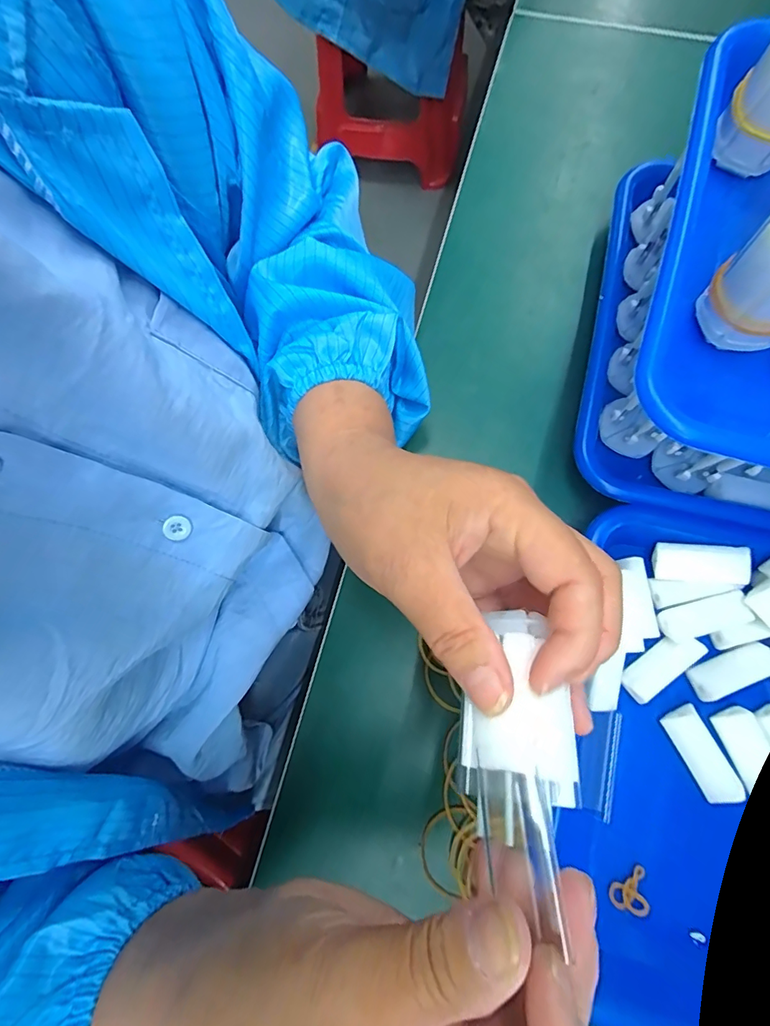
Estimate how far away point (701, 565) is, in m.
0.256
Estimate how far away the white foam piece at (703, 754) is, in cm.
24.5
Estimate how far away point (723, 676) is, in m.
0.253
